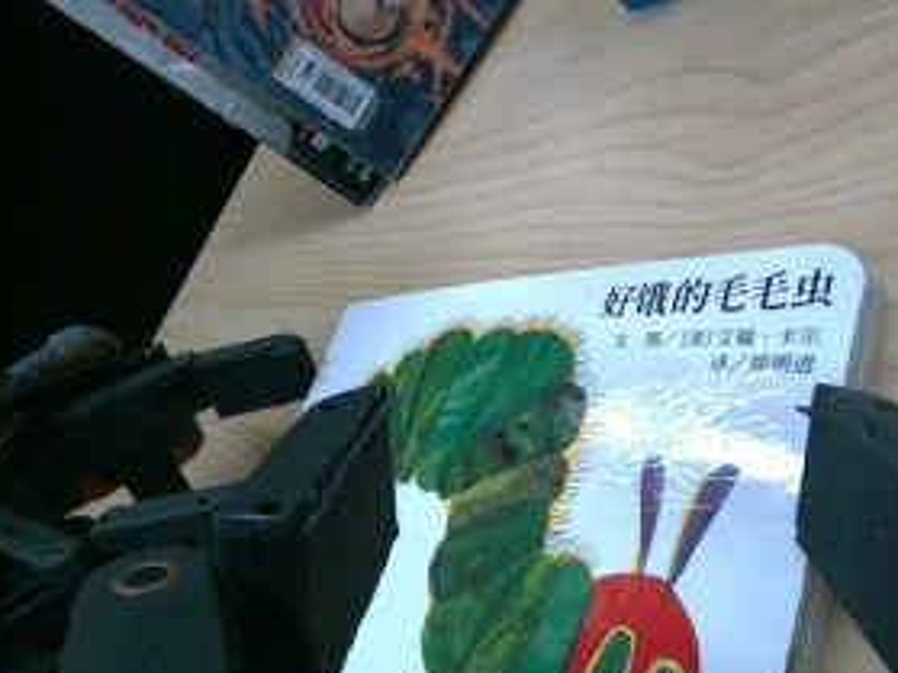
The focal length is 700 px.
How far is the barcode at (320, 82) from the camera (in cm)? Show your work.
Physical size ~ 3.8 cm
Edges: (287, 59), (364, 112)
Size in pixels = sqrt((364 - 287)**2 + (112 - 59)**2) = 93 px
Distance = focal length * physical size / size in pixels = 700 * 3.8 / 93 = 28.6 cm
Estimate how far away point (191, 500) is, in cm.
16.9
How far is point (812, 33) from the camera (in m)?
0.17
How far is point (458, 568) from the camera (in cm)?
15.2
